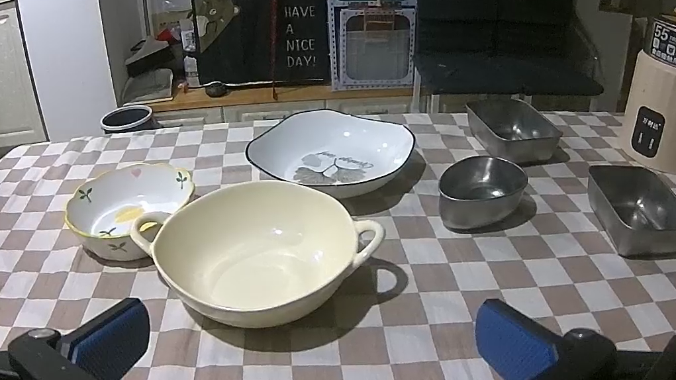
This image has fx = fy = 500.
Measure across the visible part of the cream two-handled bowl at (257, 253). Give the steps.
Real size ~ 18.0 cm
Opposite edges: (168, 286), (358, 220)
Size in the image = sqrt((358 - 168)**2 + (286 - 220)**2) = 201 px
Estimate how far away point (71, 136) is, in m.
2.307
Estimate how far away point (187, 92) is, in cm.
235.4
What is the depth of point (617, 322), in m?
0.381
